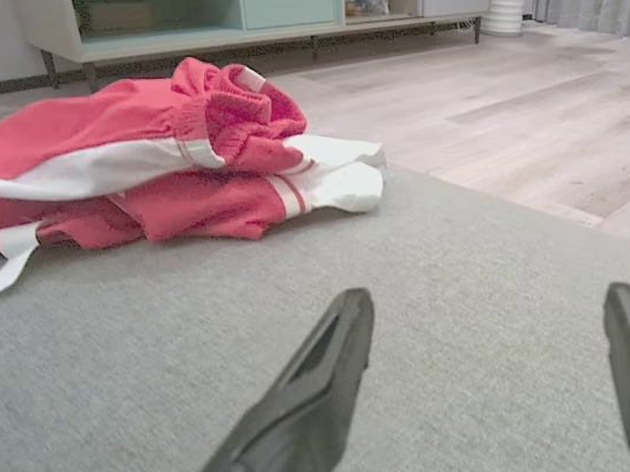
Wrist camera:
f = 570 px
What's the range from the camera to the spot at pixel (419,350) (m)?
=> 0.27 m
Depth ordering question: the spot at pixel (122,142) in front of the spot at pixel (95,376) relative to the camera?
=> no
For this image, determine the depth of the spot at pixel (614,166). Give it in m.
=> 1.43 m
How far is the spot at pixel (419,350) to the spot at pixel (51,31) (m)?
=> 1.98 m
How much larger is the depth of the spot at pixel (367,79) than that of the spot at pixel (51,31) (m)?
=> 0.32 m
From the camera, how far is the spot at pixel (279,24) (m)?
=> 2.23 m
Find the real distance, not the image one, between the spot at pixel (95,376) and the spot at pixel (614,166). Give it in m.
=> 1.48 m
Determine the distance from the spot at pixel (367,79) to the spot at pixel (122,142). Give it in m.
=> 2.02 m
